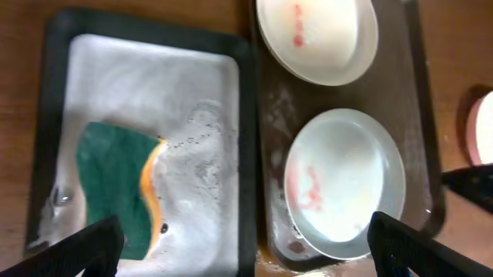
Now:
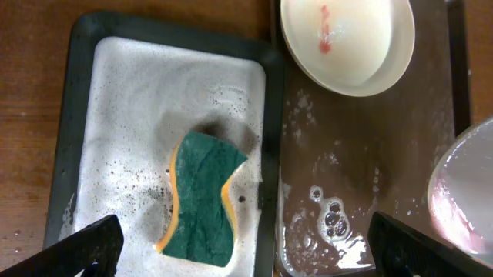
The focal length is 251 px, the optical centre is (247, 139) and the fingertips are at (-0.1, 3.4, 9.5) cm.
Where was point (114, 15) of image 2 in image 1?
[88, 12]
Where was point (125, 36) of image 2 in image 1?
[100, 33]
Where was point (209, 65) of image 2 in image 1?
[185, 61]
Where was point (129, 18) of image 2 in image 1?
[103, 15]
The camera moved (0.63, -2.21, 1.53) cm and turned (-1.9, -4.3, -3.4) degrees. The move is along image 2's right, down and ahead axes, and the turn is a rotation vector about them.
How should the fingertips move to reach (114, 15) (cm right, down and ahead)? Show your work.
Match in image 1: (88, 12)
Lens distortion: small
Without the rotation = (88, 12) rotated by (1.9, 4.3, 3.4) degrees = (118, -1)
Parallax in y = -1 − 15 = -16 px
Pixels from centre = -1 − 139 = -140 px
Depth = (focal length × move down − pixels from centre × move ahead) / parallax = (251 × (-2.21) − (-140) × 1.53) / (-16) = (-554.71 − (-214.2)) / (-16) = -340.51 / (-16) = 21.3 cm
Right of the camera ≈ -11.4 cm
Down from the camera ≈ -10.7 cm
Offset = (right, down, depth) − fingertips = (-11.4, -10.7, 21.3) − (-0.1, 3.4, 9.5) = (-11.3, -14.1, 11.8) cm
Is that point where the fingertips would close? no
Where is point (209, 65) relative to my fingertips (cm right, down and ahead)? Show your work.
Match in image 1: (185, 61)
Lens distortion: small
Without the rotation = (185, 61) rotated by (1.9, 4.3, 3.4) degrees = (209, 50)
Parallax in y = 50 − 65 = -15 px
Pixels from centre = 50 − 139 = -89 px
Depth = (focal length × move down − pixels from centre × move ahead) / parallax = (251 × (-2.21) − (-89) × 1.53) / (-15) = (-554.71 − (-136.17)) / (-15) = -418.54 / (-15) = 27.9 cm
Right of the camera = (x − centre x) × depth / focal length = (209 − 247) × 27.9 / 251 = -4.2 cm
Down from the camera = (y − centre y) × depth / focal length = (65 − 139) × 27.9 / 251 = -8.2 cm
Offset = (right, down, depth) − fingertips = (-4.2, -8.2, 27.9) − (-0.1, 3.4, 9.5) = (-4.1, -11.6, 18.4) cm
Is that point where the fingertips would close? no
